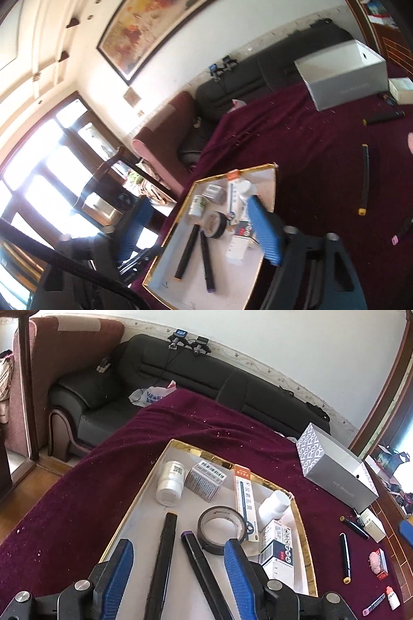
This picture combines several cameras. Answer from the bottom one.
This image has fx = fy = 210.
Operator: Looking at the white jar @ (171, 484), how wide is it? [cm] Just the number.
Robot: 3.3
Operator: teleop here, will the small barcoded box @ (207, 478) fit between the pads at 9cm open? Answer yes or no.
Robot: yes
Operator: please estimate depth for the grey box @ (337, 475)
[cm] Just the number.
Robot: 45.2
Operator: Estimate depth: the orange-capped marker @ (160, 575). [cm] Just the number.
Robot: 18.0
